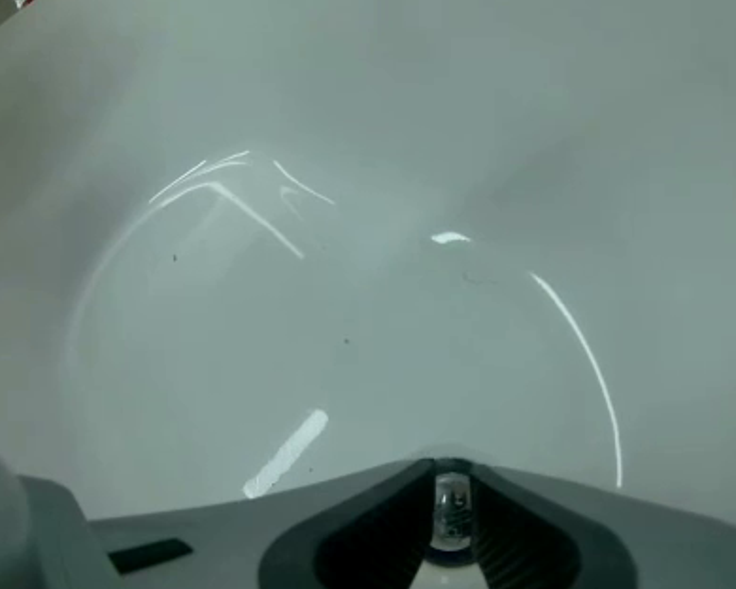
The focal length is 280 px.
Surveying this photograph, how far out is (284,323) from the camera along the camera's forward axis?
25.7 cm

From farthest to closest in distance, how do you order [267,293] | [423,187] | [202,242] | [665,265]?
[202,242]
[267,293]
[423,187]
[665,265]

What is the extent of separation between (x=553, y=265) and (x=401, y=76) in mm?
184

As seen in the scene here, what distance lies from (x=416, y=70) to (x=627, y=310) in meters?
0.225

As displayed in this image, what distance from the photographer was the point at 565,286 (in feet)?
0.515

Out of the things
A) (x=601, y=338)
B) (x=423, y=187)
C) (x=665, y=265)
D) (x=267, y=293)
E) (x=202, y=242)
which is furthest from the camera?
(x=202, y=242)

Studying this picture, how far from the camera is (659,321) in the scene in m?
0.113

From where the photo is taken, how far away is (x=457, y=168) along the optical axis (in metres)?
0.198

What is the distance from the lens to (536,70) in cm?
12.5

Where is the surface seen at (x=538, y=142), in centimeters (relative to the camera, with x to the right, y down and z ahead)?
(9.9, -9.9, 14.6)

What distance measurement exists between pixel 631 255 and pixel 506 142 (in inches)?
4.29

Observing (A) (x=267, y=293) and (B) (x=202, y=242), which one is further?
(B) (x=202, y=242)

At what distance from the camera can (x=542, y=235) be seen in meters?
0.165

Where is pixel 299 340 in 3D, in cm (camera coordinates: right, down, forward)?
(-5.8, 3.8, 24.2)

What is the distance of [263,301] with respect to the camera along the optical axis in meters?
0.276

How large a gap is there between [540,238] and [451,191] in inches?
3.02

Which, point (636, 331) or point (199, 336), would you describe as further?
point (199, 336)

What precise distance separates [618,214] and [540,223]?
0.051 m

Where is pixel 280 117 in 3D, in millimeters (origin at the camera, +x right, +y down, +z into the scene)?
(-107, -198, 310)

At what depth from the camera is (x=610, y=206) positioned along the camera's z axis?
4.97 inches

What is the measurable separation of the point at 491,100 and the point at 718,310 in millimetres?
194

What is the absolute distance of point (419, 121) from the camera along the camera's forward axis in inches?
8.01
